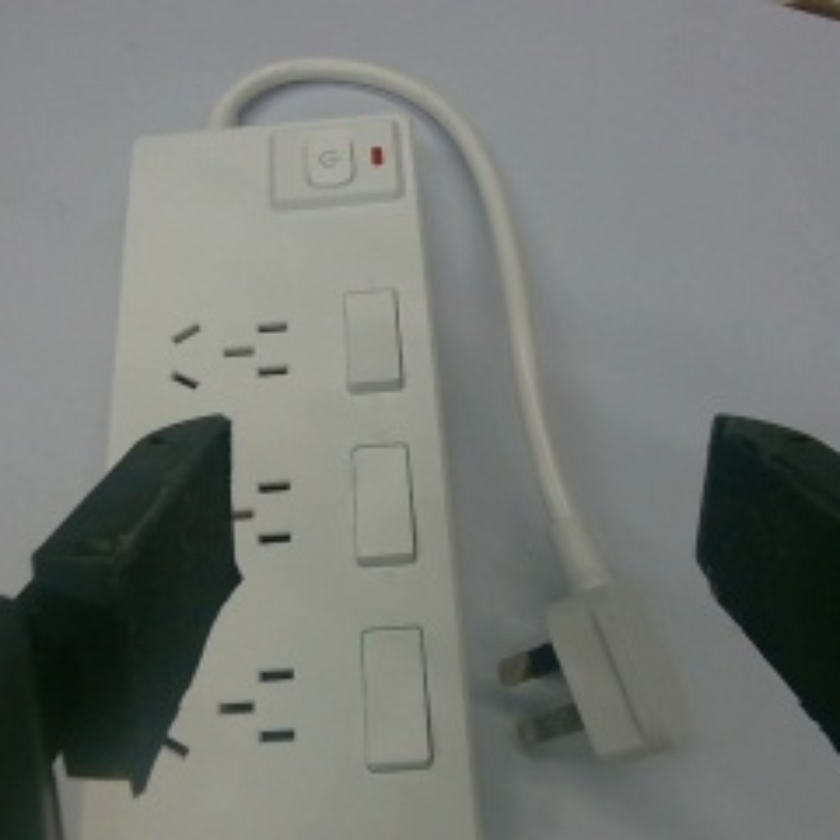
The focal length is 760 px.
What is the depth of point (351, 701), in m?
0.17
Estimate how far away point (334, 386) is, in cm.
19.6
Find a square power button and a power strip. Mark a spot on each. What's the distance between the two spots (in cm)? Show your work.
Square power button: at (334, 162), depth ≈ 22.2 cm
Power strip: at (271, 337), depth ≈ 20.3 cm
Offset across the image ≈ 5.5 cm
Depth offset = 22.2 - 20.3 = 1.9 cm
Straight-line distance = √(offset across the image² + depth offset²) = √(5.5² + 1.9²) = 5.8 cm
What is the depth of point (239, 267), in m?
0.21
